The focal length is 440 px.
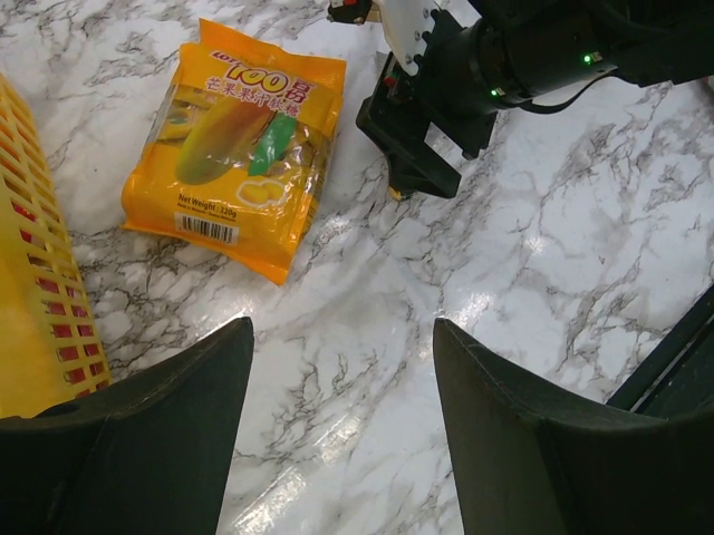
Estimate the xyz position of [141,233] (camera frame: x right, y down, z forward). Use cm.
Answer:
(-18.6, -3.3, 36.9)

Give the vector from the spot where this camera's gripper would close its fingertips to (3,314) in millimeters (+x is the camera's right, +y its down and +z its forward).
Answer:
(-164, 1, 57)

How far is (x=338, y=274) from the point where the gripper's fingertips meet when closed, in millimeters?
251

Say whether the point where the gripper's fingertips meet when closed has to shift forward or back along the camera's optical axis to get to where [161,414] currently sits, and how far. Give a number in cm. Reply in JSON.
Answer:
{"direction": "back", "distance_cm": 6.8}

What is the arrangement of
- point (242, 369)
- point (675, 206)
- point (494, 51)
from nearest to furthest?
point (242, 369) < point (494, 51) < point (675, 206)

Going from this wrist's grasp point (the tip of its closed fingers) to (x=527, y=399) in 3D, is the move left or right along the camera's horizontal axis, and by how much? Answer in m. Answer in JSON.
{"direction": "right", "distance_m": 0.037}

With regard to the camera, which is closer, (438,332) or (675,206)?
(438,332)

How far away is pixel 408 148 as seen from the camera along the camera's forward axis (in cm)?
30.4

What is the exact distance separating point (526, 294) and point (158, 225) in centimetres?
34.0

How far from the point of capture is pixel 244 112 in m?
0.325

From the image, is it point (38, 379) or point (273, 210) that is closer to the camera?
point (38, 379)

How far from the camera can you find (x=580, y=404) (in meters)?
0.077

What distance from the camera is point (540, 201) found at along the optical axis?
44.9 centimetres

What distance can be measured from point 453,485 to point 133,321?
31.9cm

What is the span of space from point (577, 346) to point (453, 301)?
0.141 metres

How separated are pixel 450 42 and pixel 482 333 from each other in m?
0.257

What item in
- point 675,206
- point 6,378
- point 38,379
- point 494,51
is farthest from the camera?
point 675,206

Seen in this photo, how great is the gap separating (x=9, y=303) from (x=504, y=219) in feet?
1.300

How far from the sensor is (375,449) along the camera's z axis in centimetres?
39.0

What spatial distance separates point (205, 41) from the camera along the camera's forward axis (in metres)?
0.352

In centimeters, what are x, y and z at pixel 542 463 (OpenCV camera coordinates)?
(2.6, 2.7, 6.1)

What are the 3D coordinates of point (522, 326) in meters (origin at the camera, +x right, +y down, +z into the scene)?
(0.161, 0.053, 0.431)

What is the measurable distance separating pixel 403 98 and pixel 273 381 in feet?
0.823

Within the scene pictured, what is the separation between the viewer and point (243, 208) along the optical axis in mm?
316

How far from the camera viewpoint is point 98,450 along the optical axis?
0.063 meters

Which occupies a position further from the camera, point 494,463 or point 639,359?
point 639,359

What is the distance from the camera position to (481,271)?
42.8 centimetres
